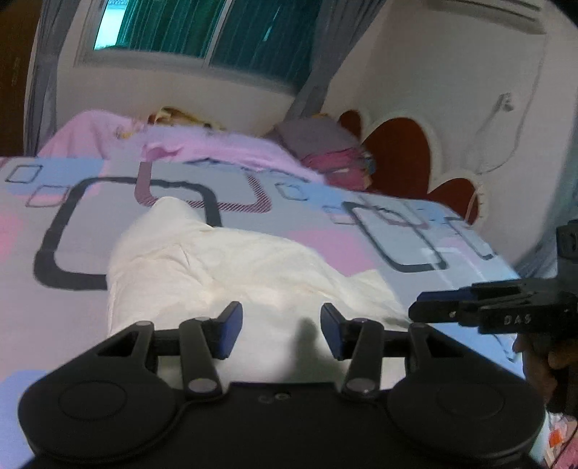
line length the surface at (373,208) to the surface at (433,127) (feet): 3.8
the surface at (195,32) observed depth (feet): 4.1
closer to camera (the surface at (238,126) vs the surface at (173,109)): surface at (173,109)
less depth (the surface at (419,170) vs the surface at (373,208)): surface at (373,208)
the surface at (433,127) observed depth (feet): 4.5
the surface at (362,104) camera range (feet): 6.1
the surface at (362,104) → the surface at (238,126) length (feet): 3.2
